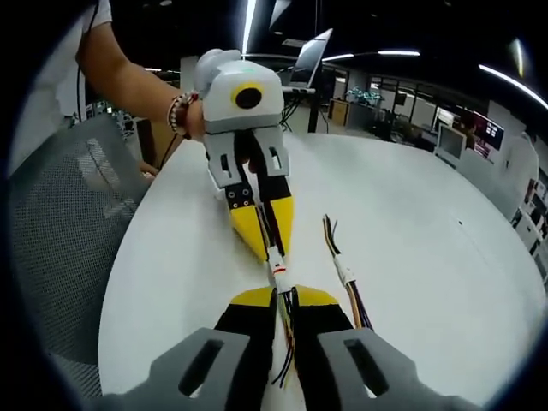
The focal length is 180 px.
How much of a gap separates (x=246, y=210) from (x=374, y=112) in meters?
5.576

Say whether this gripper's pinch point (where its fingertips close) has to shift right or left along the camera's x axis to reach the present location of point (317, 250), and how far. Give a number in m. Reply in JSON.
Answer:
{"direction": "right", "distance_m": 0.028}

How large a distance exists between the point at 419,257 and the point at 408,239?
3.4 cm

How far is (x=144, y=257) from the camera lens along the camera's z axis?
0.156m

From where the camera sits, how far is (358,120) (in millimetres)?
4296

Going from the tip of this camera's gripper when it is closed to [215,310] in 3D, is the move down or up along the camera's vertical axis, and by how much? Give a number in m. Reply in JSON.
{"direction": "down", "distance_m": 0.030}

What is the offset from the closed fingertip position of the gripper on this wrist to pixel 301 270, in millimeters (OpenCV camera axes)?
(9, 5, 41)

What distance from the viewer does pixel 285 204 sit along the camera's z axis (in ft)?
0.517

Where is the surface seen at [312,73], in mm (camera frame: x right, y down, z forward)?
(99, -431, 455)

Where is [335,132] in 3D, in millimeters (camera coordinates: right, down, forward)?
(1237, -1737, 3754)

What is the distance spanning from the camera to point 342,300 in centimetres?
14.3

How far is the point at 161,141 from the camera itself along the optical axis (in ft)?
5.263

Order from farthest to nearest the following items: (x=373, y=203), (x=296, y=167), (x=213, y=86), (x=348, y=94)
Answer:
(x=348, y=94), (x=296, y=167), (x=373, y=203), (x=213, y=86)

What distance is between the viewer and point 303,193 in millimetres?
277

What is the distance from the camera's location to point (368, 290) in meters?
0.150

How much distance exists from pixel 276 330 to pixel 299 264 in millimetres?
71

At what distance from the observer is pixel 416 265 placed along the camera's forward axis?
170 millimetres

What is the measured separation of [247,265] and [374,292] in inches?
5.07

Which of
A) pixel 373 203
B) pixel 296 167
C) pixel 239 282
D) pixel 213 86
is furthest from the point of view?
pixel 296 167

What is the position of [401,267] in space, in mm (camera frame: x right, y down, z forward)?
(140, 69, 170)

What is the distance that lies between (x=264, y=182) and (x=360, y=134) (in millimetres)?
4607

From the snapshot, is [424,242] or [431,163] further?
[431,163]

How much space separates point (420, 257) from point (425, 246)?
3.0cm

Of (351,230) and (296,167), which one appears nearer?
(351,230)

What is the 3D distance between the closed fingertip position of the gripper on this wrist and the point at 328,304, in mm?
47

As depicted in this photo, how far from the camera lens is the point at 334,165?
37.2cm
